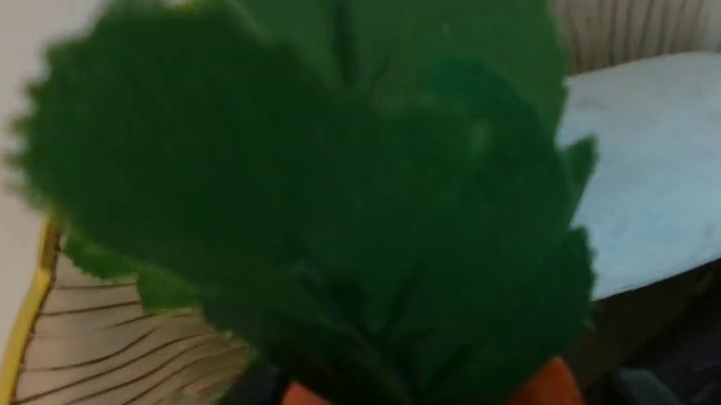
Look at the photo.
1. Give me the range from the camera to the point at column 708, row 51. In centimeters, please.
24.5 centimeters
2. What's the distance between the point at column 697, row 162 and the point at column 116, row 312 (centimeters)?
13.3 centimeters
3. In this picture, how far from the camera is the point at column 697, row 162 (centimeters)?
19.7 centimeters
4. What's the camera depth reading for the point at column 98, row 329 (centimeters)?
19.9 centimeters
